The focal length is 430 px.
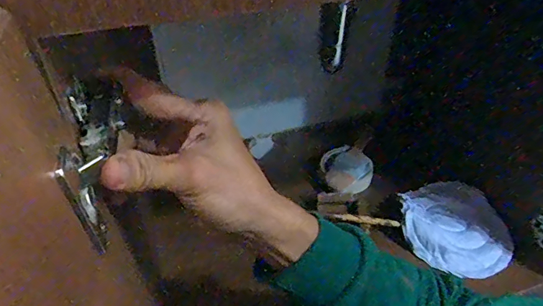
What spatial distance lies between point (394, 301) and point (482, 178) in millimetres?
294

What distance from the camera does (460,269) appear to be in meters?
0.589

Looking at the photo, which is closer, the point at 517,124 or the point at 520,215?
the point at 517,124

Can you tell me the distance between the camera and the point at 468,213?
0.618 meters

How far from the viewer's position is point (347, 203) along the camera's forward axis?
0.639 meters

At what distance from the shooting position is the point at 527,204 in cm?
56.7

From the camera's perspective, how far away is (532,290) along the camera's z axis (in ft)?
2.018

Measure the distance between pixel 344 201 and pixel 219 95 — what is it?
12.15 inches

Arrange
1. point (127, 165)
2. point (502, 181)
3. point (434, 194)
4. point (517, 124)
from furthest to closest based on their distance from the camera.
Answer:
point (434, 194) > point (502, 181) > point (517, 124) > point (127, 165)

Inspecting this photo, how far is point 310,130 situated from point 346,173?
4.87 inches

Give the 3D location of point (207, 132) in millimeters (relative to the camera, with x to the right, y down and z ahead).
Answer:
(-41, -13, 275)

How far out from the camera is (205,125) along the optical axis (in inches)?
10.89

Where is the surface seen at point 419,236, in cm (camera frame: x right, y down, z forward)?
(21.0, 11.9, 60.3)

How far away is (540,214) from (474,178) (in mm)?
94

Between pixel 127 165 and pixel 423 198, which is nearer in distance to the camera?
pixel 127 165

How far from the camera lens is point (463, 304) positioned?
13.93 inches

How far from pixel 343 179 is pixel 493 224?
0.735 feet

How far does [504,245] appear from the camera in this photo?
61.0cm

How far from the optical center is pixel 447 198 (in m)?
0.623

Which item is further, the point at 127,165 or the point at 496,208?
the point at 496,208

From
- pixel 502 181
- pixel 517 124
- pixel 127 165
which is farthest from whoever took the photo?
pixel 502 181

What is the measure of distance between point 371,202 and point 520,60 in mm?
291

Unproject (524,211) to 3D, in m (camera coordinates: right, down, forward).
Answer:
(0.343, 0.079, 0.575)
